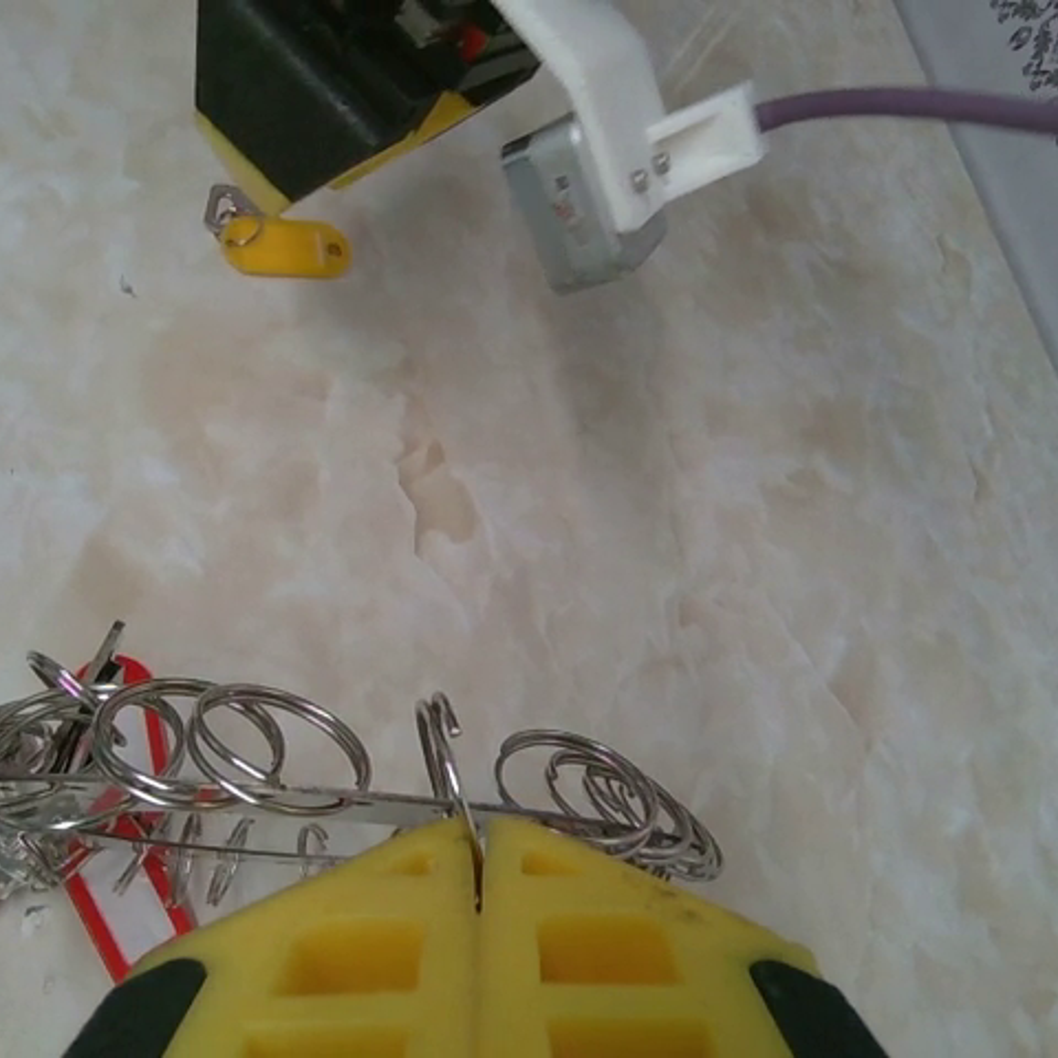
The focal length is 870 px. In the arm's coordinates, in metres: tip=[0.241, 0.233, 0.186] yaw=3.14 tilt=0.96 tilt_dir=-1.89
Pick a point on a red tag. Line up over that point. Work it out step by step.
Red tag: at (137, 893)
Spot straight below the gripper: (219, 913)
Gap right in the image ≈ -0.022 m
Gap up in the image ≈ 0.005 m
Image right, in the arm's axes = (cos(yaw), sin(yaw)) = (cos(3.14), sin(3.14)) = (-1.000, 0.002)
Image up, in the arm's axes = (-sin(yaw), cos(yaw)) = (-0.002, -1.000)
Move = gap right × image right + gap up × image up = -0.022 × (-1.000, 0.002) + 0.005 × (-0.002, -1.000) = (0.022, -0.005) m
Target = tip + move = (0.241, 0.233) + (0.022, -0.005) = (0.263, 0.228) m
Length of the move = √(0.022² + (-0.005)²) = 0.023 m
Lined up to begin with (within 0.02 m)? 0.023 ≥ 0.02, so no
